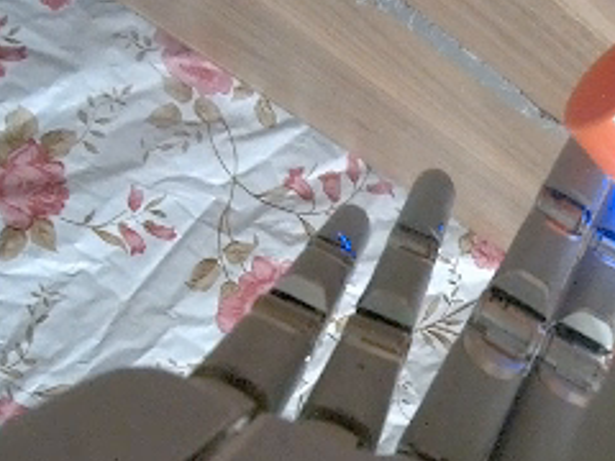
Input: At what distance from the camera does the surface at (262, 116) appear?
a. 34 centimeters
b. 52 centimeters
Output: b
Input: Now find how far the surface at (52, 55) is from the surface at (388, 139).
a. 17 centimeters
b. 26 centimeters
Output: b
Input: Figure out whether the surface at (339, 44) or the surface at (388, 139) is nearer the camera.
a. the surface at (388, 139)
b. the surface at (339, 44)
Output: b
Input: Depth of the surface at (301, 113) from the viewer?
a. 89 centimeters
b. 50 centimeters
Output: b
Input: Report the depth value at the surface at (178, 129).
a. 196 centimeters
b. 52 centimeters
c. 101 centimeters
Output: b
